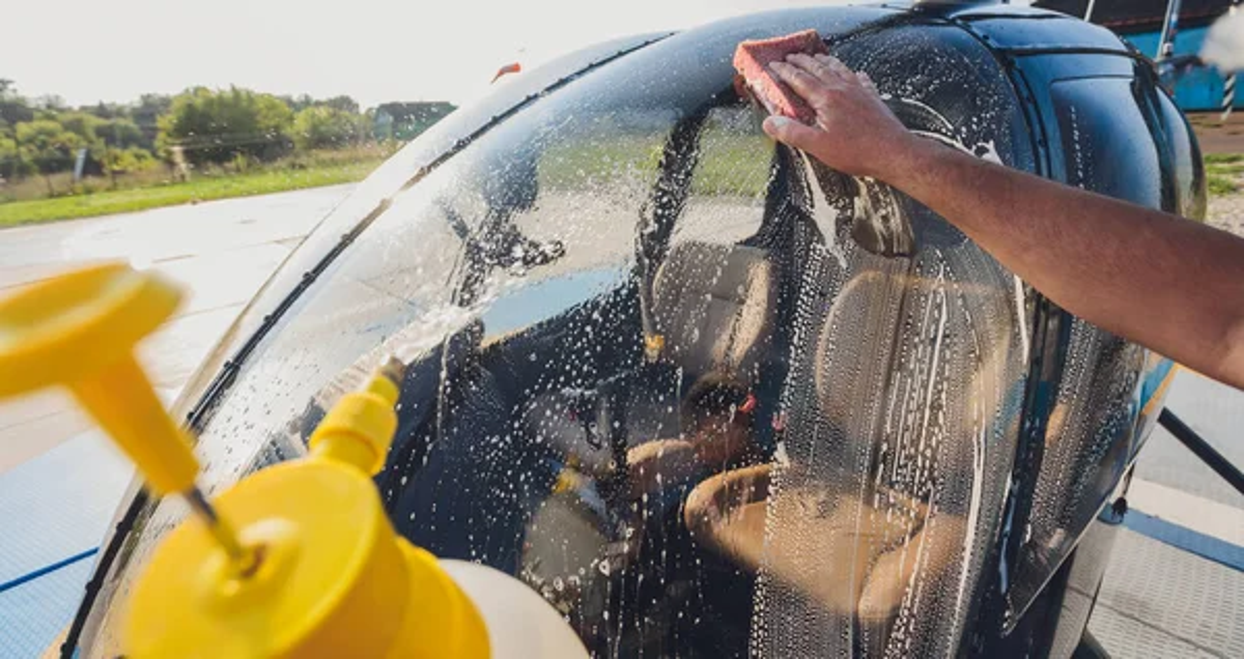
Prompt: Do you think point (525, 488) or the helicopter seat seen at (703, 326) is closer to the camera?
Options: point (525, 488) | the helicopter seat seen at (703, 326)
Response: point (525, 488)

Prompt: Is point (484, 330) out past 1.3 m from the camera?
Options: Yes | No
Response: Yes

Prompt: How much distance separates the camera from point (1039, 446)?
Options: 0.91 m | 1.96 m
Response: 1.96 m

Prompt: Give me the depth of point (861, 566).
Options: 1.39 m | 0.97 m | 0.67 m | 2.01 m
Response: 2.01 m

